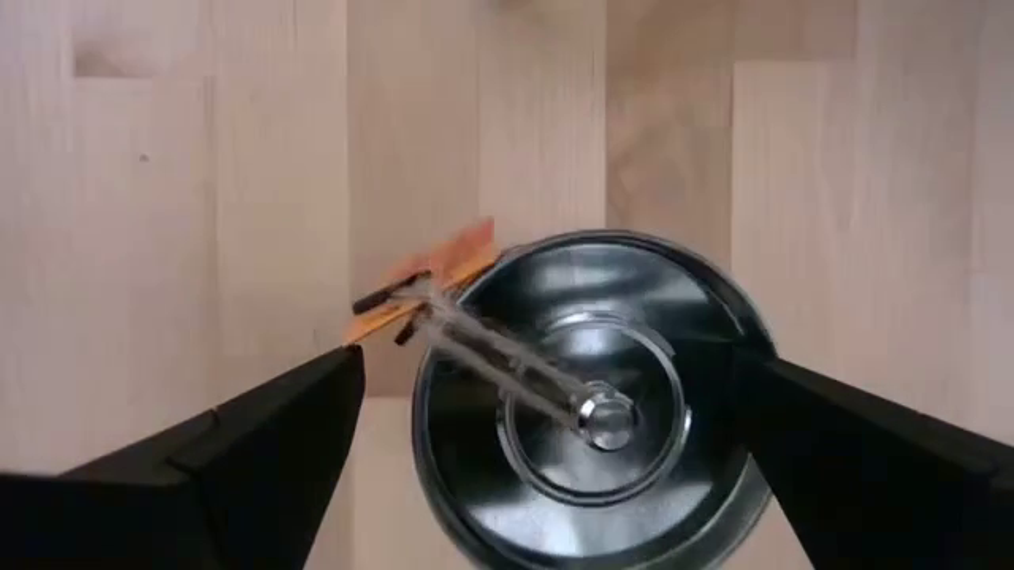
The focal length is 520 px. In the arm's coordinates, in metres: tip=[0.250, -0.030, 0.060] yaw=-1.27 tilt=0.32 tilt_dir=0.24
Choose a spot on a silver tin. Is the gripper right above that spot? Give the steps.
Silver tin: pixel (590, 396)
Going straight down, the gripper lands at: (554, 370)
Gap right in the picture ≈ 0.005 m
Gap up in the picture ≈ -0.004 m
Picture right, in the arm's axes = (cos(yaw), sin(yaw)) = (cos(-1.27), sin(-1.27)) = (0.296, -0.955)
Picture up, in the arm's axes = (-sin(yaw), cos(yaw)) = (0.955, 0.296)
Move = gap right * picture right + gap up * picture up = 0.005 * (0.296, -0.955) + (-0.004) * (0.955, 0.296) = (-0.002, -0.006) m
Target = tip + move = (0.250, -0.030) + (-0.002, -0.006) = (0.248, -0.036) m
Distance to move = sqrt((-0.002)^2 + (-0.006)^2) = 0.006 m
Lined up (within 0.02 m)? 0.006 < 0.02, so yes
